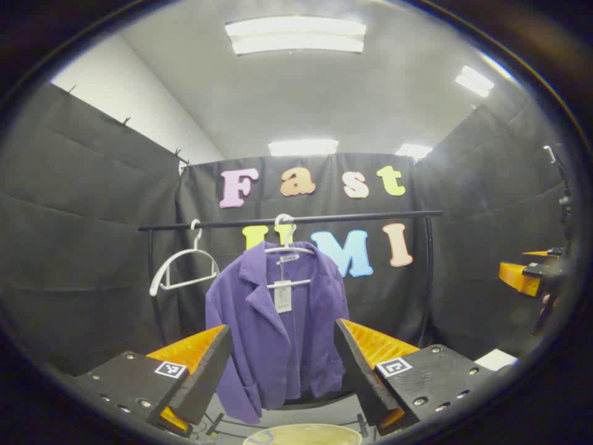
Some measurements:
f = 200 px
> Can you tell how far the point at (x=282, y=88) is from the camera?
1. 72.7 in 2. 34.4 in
1
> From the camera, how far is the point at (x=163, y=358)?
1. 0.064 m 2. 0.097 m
1
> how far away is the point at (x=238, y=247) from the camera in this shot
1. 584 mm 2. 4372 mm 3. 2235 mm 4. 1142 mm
4
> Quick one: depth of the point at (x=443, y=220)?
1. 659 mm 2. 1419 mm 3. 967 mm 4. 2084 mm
3
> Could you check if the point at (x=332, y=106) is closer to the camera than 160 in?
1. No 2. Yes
2
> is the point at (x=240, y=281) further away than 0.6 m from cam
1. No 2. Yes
1
